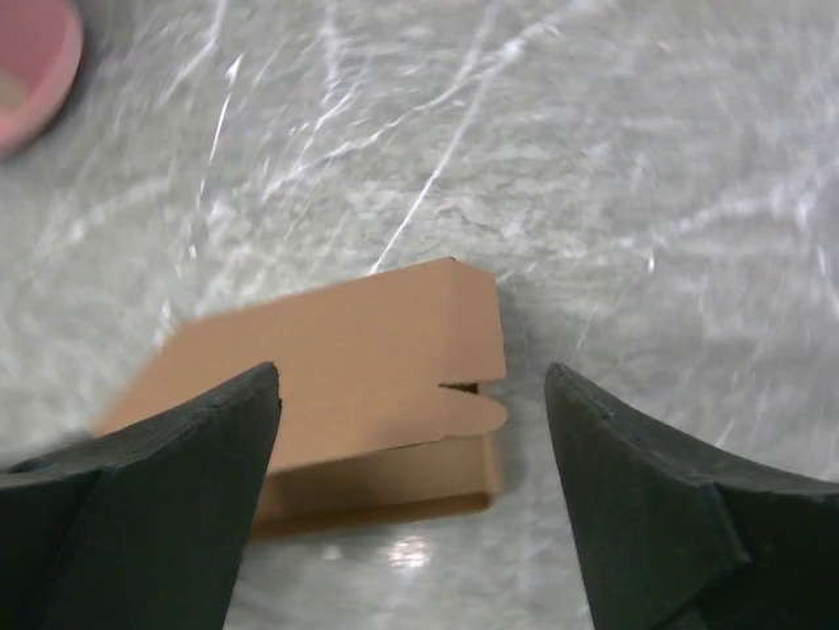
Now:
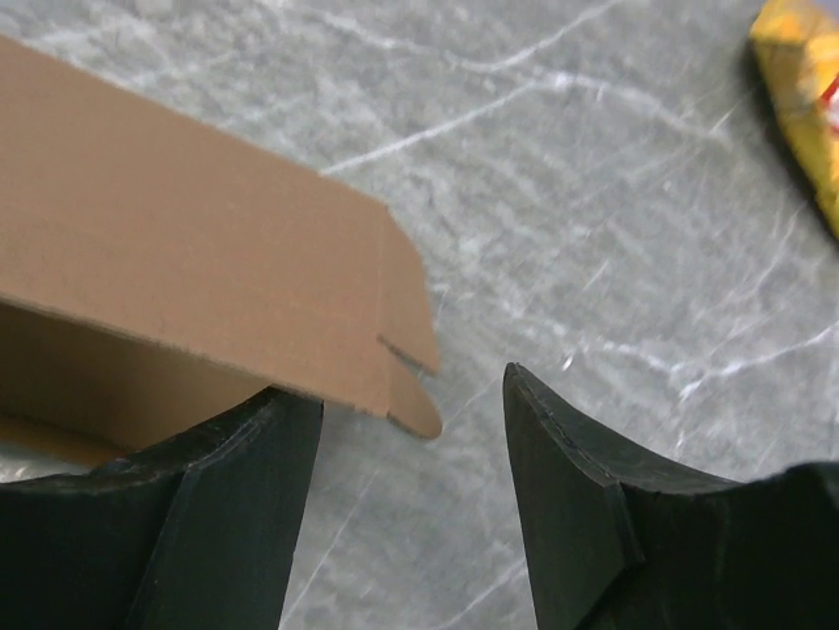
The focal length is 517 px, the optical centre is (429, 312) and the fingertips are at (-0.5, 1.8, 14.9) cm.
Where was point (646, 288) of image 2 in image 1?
[696, 148]
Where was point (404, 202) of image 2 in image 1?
[446, 234]
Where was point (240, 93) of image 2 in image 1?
[310, 244]
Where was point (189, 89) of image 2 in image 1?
[284, 264]
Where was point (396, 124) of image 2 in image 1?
[410, 185]
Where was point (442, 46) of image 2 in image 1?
[410, 106]
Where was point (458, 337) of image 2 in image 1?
[541, 302]
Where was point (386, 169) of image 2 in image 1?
[421, 222]
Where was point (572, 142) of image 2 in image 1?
[550, 86]
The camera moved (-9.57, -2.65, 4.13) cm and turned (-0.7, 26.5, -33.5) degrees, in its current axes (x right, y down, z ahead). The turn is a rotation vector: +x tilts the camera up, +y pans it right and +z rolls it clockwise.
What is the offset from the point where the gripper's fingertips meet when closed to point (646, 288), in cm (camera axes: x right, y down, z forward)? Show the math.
Match in image 1: (696, 148)
Lens distortion: small
Without the rotation = (696, 148) rotated by (0.7, -26.5, 33.5) degrees = (488, 253)
Shift in x = 488 - 646 = -158 px
Pixels from centre = 488 - 429 = 59 px
Depth = (focal length * move right - pixels from centre * move ahead) / shift = (517 * (-9.57) - 59 * 4.13) / (-158) = (-4947.69 - 243.67) / (-158) = -5191.36 / (-158) = 32.9 cm
Right of the camera = (x - centre x) * depth / focal length = (646 - 429) * 32.9 / 517 = 13.8 cm
Down from the camera = (y - centre y) * depth / focal length = (288 - 312) * 32.9 / 517 = -1.5 cm
From the fingertips = (right, down, depth) - fingertips = (13.8, -1.5, 32.9) - (-0.5, 1.8, 14.9) = (14.3, -3.3, 18.0) cm
Would the fingertips close on that exact spot? no
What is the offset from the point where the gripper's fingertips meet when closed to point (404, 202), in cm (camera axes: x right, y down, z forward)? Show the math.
Match in image 1: (446, 234)
Lens distortion: small
Without the rotation = (446, 234) rotated by (0.7, -26.5, 33.5) degrees = (255, 174)
Shift in x = 255 - 404 = -149 px
Pixels from centre = 255 - 429 = -174 px
Depth = (focal length * move right - pixels from centre * move ahead) / shift = (517 * (-9.57) - (-174) * 4.13) / (-149) = (-4947.69 - (-718.62)) / (-149) = -4229.07 / (-149) = 28.4 cm
Right of the camera = (x - centre x) * depth / focal length = (404 - 429) * 28.4 / 517 = -1.4 cm
Down from the camera = (y - centre y) * depth / focal length = (202 - 312) * 28.4 / 517 = -6.0 cm
From the fingertips = (right, down, depth) - fingertips = (-1.4, -6.0, 28.4) - (-0.5, 1.8, 14.9) = (-0.9, -7.8, 13.5) cm
Would the fingertips close on that exact spot? no
